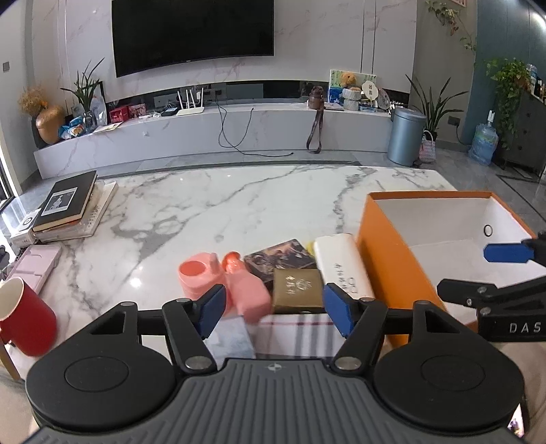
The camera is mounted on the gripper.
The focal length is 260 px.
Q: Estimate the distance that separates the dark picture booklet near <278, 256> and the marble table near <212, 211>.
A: About 20 cm.
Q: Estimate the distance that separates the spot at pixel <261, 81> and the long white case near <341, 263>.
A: About 184 cm.
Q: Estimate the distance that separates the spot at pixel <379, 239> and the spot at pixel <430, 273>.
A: About 15 cm.
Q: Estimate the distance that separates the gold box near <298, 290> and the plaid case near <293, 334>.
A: About 6 cm.
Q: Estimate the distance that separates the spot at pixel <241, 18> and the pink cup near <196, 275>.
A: About 181 cm.
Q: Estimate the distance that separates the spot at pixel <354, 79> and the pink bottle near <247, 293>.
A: About 194 cm.
